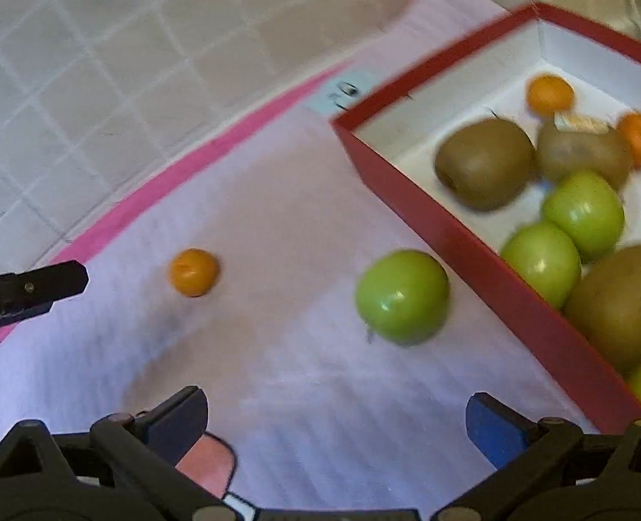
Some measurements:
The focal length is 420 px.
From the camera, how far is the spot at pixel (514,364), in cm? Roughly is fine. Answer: 20 centimetres
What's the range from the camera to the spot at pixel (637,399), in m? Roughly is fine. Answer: 0.12 metres
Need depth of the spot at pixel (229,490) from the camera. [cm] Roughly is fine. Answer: 22 centimetres
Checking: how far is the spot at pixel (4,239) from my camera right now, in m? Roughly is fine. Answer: 0.38 metres
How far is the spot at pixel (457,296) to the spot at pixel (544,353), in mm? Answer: 67 millimetres
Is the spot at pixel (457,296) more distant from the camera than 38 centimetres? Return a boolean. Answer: false
